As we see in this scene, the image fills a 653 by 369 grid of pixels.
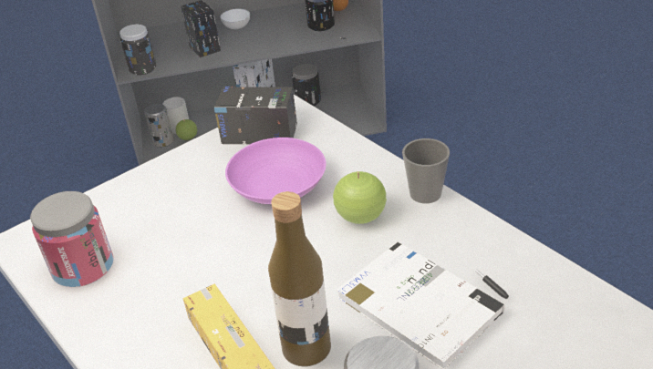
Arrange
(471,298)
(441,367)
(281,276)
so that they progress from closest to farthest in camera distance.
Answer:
(281,276) < (441,367) < (471,298)

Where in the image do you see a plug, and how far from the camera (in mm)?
(493, 285), 982 mm

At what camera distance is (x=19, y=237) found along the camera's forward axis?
114.2 centimetres

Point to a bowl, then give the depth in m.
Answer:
(275,169), 1.218 m

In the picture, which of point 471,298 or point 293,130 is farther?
point 293,130

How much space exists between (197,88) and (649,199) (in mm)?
1397

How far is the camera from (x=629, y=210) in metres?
2.018

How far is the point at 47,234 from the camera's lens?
991 mm

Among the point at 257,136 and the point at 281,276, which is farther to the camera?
the point at 257,136

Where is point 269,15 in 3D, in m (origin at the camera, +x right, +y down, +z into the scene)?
(-0.172, -0.511, 2.349)

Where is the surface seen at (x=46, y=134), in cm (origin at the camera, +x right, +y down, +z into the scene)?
(-90.0, -16.1, 251.1)

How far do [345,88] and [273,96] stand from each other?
4.418 ft

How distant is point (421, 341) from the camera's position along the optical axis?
912 mm

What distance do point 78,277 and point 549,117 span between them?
1717mm

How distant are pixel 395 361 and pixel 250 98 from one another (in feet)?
1.810

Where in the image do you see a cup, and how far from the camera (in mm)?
(426, 176), 1091 mm

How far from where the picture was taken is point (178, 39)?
7.435 feet

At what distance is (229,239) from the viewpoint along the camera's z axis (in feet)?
3.620

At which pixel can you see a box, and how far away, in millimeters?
(236, 353), 890 millimeters

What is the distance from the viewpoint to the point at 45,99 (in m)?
2.683

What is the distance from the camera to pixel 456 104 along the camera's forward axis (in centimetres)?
247.2
